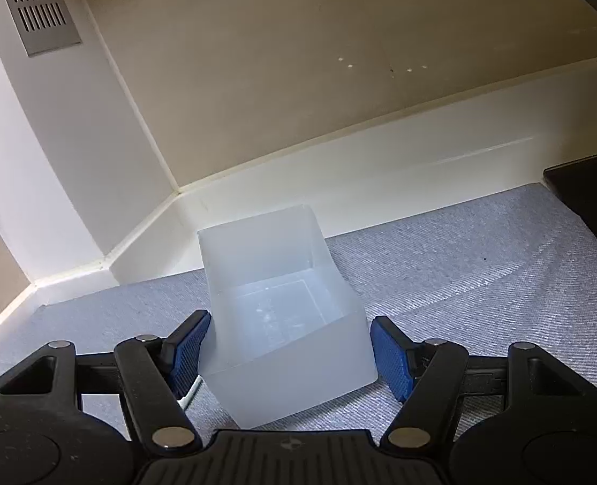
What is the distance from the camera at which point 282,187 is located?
401mm

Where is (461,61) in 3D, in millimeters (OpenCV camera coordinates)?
(147, -161, 312)

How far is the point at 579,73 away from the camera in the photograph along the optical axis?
0.892 ft

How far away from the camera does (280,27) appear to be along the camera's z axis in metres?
0.334

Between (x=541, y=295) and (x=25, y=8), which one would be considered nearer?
(x=541, y=295)

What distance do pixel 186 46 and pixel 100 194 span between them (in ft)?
0.561

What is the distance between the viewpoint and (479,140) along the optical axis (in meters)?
0.326

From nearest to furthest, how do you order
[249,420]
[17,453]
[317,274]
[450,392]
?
[17,453] → [450,392] → [249,420] → [317,274]

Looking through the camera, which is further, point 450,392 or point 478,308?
point 478,308

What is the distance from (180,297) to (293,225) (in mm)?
136

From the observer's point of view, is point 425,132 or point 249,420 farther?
point 425,132

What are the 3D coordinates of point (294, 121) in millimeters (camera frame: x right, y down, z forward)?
(-4, -117, 378)

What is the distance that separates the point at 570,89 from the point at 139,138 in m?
0.441

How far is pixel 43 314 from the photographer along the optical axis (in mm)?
354

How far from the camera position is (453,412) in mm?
67

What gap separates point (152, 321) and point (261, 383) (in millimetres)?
176

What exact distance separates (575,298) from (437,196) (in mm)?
209

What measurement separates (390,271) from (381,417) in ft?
0.359

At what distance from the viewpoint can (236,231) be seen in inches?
7.39

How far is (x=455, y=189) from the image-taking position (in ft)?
1.077

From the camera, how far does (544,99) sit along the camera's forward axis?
0.957 feet

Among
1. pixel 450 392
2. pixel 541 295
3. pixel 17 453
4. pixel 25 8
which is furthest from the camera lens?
pixel 25 8

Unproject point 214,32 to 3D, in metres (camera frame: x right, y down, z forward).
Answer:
(-0.081, -0.205, 0.348)
